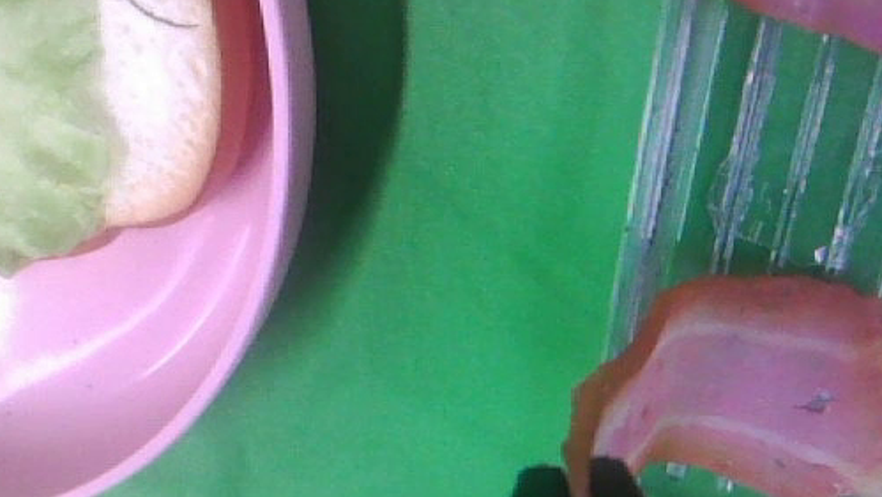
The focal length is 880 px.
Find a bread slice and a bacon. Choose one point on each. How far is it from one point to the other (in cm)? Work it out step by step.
Bread slice: pixel (161, 75), depth: about 16.8 cm
Bacon: pixel (759, 382), depth: about 18.1 cm
Gap in the image plane: about 13.0 cm
Depth gap = 18.1 - 16.8 = 1.3 cm
Total distance = sqrt(gap in the image plane^2 + depth gap^2) = sqrt(13.0^2 + 1.3^2) = 13.1 cm
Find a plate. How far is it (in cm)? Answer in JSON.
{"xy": [119, 338], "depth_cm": 20.6}
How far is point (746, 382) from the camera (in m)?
0.181
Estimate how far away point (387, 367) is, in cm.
20.4
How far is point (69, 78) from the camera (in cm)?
16.9
